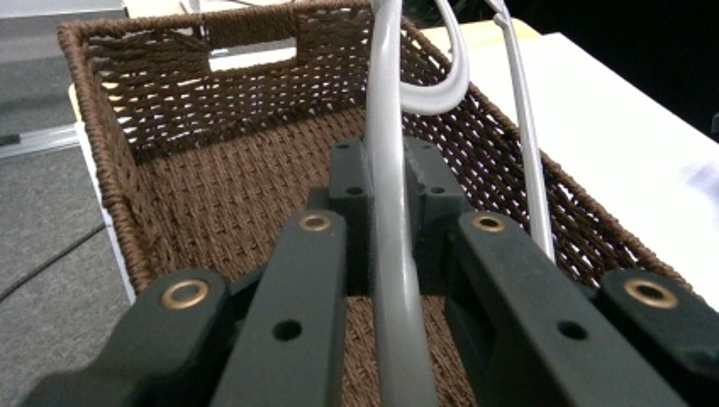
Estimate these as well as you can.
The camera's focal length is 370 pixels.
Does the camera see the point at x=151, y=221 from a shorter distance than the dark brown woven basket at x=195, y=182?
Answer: yes
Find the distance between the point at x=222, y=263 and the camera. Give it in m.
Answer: 0.279 m
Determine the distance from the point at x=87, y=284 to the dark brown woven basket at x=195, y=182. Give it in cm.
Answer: 78.1 cm
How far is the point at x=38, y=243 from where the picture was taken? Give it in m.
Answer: 0.905 m
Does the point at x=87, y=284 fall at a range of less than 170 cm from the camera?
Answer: yes
